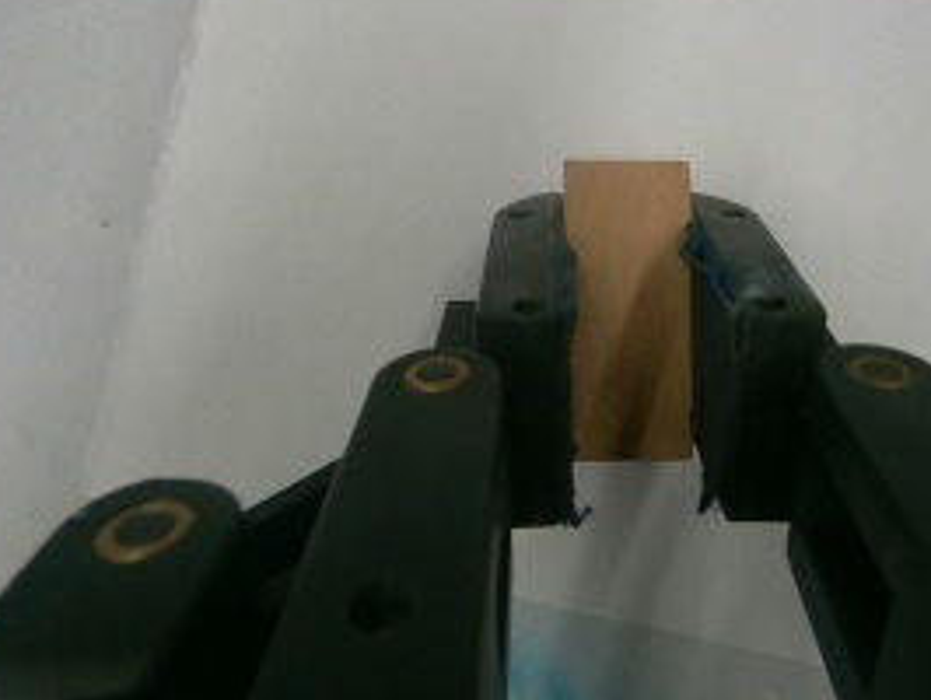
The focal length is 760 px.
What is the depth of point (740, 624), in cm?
10.9
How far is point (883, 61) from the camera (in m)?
0.11
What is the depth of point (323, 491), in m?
0.07
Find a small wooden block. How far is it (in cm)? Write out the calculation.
Pixel: (628, 211)
Edges: (628, 162), (628, 456)
Span in pixels = 456 - 162 = 294 px
True span: about 3.9 cm
Depth = focal length * true span / span in pixels = 760 * 3.9 / 294 = 10.1 cm
